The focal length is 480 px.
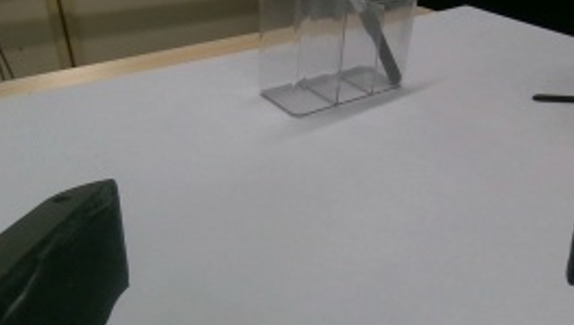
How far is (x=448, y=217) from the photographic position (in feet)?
0.922

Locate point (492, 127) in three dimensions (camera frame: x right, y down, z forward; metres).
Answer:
(0.167, -0.028, 0.379)

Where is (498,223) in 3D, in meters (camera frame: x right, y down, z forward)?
(0.126, 0.036, 0.277)

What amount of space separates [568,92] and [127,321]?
0.433 meters

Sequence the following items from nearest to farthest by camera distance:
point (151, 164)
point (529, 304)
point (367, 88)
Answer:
point (529, 304), point (151, 164), point (367, 88)

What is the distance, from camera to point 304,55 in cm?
35.7

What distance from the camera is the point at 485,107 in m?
0.410

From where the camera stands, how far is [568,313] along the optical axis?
22.1 centimetres

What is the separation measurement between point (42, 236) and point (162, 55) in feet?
1.627

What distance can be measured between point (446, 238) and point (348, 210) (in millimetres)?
58

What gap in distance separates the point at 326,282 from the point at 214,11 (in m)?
1.556

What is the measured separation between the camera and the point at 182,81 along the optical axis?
0.435 m

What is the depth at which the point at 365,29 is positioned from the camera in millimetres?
378

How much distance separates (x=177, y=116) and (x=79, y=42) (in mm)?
1232

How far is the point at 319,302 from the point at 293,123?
178 millimetres

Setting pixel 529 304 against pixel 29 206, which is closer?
pixel 529 304

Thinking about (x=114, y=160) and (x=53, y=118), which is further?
(x=53, y=118)

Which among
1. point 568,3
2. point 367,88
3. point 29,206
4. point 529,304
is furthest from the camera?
point 568,3

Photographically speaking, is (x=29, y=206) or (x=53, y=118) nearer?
(x=29, y=206)

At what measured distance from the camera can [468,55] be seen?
517mm

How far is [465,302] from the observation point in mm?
226

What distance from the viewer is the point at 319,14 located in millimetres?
345

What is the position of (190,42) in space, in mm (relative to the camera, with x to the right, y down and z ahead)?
(-331, -416, 1653)
